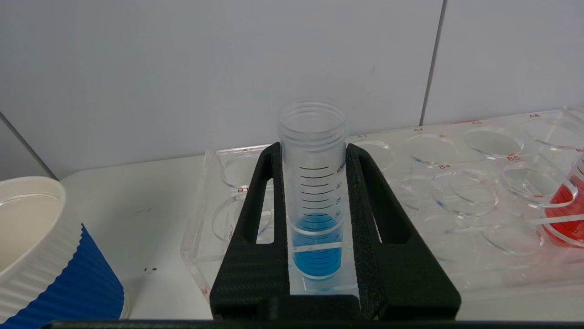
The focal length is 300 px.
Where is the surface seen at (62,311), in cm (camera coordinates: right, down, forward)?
(-11.7, 7.7, 15.0)

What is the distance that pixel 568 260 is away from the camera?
0.188 metres

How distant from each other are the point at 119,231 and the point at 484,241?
292 millimetres

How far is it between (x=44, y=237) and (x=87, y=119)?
0.173 meters

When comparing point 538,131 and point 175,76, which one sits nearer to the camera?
point 175,76

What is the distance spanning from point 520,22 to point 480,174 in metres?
0.131

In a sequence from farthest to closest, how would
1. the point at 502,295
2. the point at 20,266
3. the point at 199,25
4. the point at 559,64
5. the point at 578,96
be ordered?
the point at 578,96
the point at 559,64
the point at 199,25
the point at 502,295
the point at 20,266

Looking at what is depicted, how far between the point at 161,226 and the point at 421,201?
0.728ft

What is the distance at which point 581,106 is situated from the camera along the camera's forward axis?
0.998ft

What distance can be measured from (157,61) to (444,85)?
0.260 meters

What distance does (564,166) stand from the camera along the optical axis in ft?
0.851

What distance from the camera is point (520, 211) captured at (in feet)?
0.726

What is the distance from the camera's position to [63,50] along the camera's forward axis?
235mm

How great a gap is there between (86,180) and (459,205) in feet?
1.148

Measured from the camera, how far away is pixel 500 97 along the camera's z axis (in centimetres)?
29.0

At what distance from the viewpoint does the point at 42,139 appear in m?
0.287

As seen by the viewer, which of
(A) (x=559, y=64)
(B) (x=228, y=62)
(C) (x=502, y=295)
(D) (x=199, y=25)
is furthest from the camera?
(A) (x=559, y=64)

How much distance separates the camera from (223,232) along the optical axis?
0.241 meters

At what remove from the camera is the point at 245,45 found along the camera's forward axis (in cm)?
24.2

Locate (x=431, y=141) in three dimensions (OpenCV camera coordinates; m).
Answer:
(0.139, -0.020, 0.285)

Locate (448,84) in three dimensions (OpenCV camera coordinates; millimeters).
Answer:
(151, -73, 277)

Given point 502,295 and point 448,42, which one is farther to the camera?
point 448,42

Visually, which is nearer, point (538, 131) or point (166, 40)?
point (166, 40)
